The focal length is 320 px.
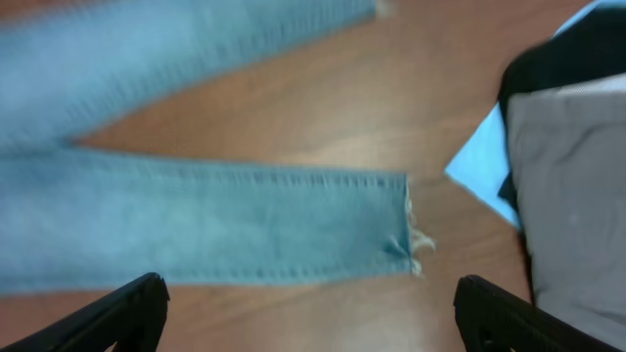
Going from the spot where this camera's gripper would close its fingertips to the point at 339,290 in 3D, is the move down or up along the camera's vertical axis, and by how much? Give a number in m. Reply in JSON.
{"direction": "down", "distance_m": 0.121}

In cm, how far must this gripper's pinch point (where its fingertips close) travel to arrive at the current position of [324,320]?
36.6

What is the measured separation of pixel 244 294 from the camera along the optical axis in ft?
1.45

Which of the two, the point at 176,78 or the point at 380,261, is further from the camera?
the point at 176,78

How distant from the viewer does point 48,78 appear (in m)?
0.52

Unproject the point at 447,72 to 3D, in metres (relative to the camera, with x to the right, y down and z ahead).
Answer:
(0.188, -0.139, 0.432)

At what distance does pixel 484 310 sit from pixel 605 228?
16.18 inches

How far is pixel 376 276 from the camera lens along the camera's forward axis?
420mm

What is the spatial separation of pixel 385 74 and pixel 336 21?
4.29 inches

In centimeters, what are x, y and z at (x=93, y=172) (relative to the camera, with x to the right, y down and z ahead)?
(-33.8, -0.3, 49.2)

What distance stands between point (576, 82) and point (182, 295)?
0.60 metres

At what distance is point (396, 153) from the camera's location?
1.415 feet

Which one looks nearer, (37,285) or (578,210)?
(578,210)

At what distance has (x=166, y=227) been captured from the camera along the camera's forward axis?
0.47 metres

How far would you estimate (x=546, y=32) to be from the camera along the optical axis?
41.9 cm

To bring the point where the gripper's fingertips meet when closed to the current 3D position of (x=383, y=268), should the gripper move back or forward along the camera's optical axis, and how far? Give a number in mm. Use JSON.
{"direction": "forward", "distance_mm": 324}

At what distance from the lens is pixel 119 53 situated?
0.51m

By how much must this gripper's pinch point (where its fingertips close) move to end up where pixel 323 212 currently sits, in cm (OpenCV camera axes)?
(1.8, 1.7, 34.2)

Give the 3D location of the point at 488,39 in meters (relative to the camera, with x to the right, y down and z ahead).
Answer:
(0.243, -0.184, 0.429)

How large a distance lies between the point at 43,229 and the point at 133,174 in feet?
0.57

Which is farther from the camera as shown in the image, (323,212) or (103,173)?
(103,173)

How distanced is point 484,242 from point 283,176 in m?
0.28

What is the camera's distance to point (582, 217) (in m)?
0.37

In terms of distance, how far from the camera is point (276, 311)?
0.43 metres

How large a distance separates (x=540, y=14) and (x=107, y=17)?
0.65 meters
